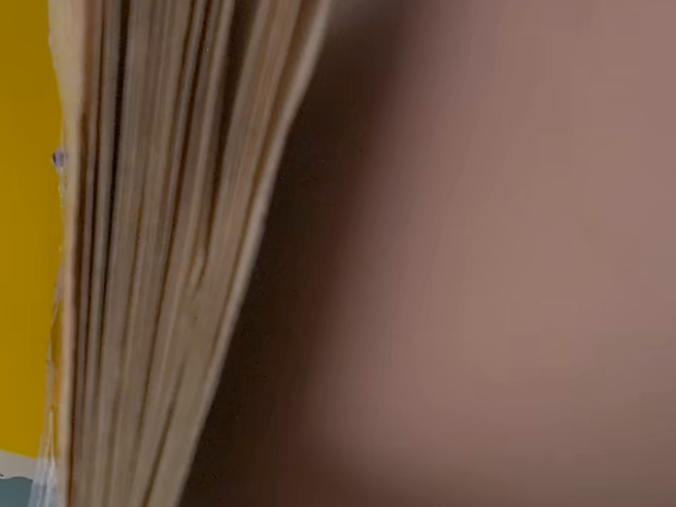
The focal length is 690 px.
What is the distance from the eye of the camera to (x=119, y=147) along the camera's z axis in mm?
67

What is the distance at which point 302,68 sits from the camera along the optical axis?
0.077 metres

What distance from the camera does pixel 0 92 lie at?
0.269m

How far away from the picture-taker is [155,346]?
70 mm

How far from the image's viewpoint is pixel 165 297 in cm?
7.1

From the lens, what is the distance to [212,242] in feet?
0.238

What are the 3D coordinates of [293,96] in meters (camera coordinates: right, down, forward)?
(-0.005, -0.015, 0.077)

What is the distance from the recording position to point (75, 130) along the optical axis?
66 millimetres

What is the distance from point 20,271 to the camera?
0.853ft

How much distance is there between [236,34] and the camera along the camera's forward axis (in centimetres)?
7.4
